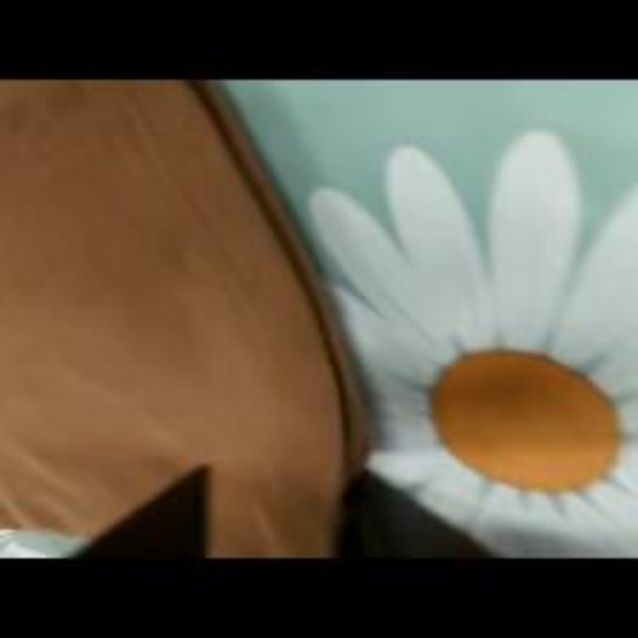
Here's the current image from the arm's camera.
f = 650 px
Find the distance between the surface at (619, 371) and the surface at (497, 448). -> 1.3 in
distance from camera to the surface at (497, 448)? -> 5.5 in
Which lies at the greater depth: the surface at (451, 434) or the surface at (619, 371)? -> The surface at (451, 434)
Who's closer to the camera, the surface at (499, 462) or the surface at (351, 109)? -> The surface at (351, 109)
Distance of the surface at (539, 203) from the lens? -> 4.1 in
